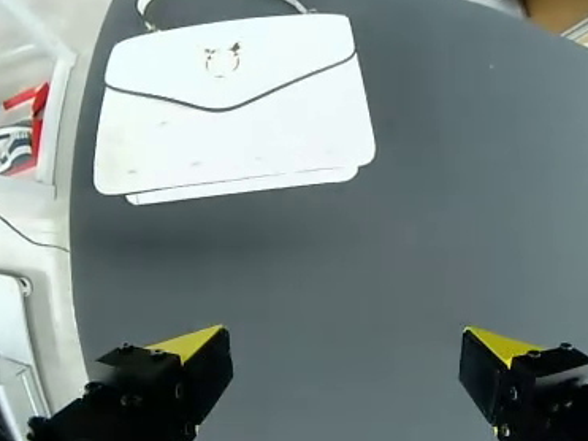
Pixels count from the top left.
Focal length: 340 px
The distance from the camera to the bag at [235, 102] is 211 millimeters.
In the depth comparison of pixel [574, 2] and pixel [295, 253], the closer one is pixel [295, 253].
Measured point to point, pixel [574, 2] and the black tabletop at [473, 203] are 1104 millimeters apart.
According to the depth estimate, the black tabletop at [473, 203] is 281 millimeters from the camera.
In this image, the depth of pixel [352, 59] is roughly 219 millimeters.
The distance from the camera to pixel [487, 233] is 282 millimeters.
